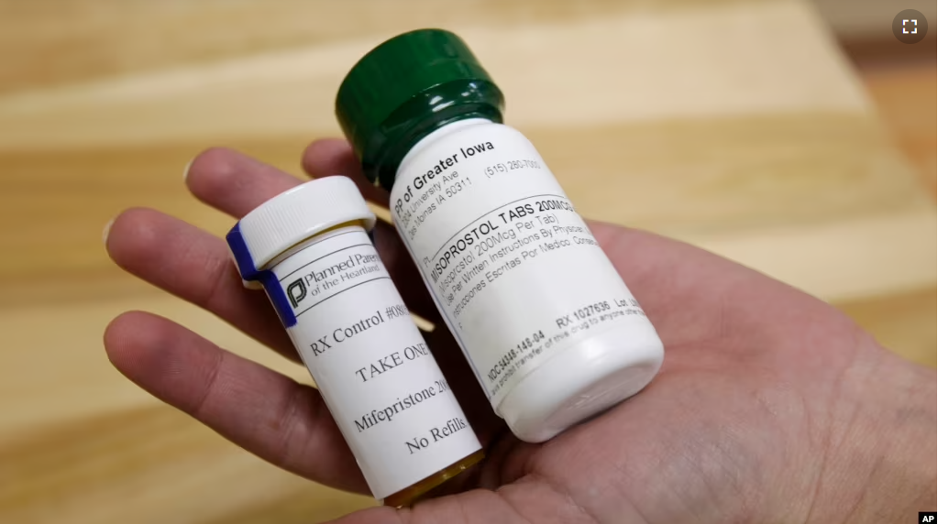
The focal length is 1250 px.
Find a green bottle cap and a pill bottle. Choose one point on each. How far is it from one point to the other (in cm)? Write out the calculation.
Green bottle cap: at (411, 96), depth ≈ 24.7 cm
Pill bottle: at (496, 237), depth ≈ 23.9 cm
Gap in the image plane ≈ 3.3 cm
Depth gap = 24.7 − 23.9 = 0.8 cm
Distance = √(gap in the image plane² + depth gap²) = √(3.3² + 0.8²) = 3.4 cm
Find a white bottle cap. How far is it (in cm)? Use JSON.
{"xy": [295, 222], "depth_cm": 24.3}
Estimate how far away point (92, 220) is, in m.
0.333
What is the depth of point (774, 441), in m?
0.246
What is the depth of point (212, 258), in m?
0.271
